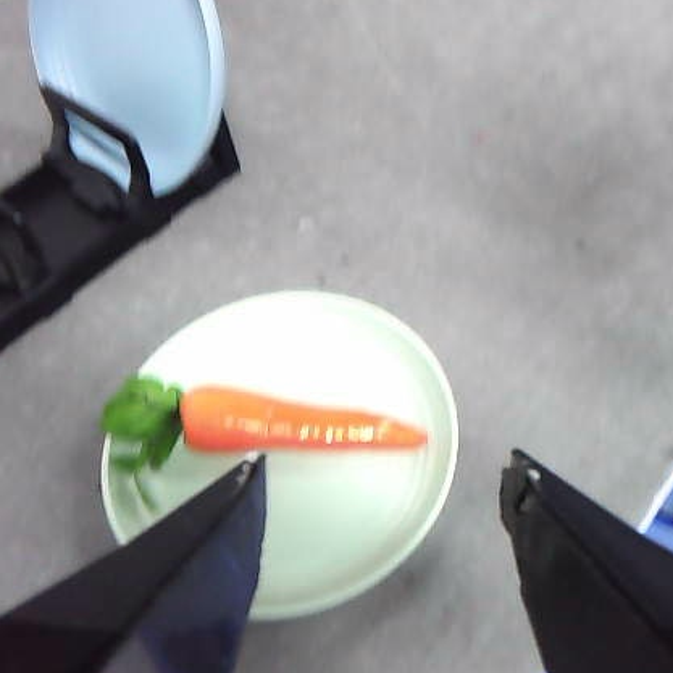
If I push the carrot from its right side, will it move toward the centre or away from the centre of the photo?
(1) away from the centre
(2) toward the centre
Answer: (1) away from the centre
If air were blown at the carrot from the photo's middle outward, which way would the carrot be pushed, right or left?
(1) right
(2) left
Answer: (2) left
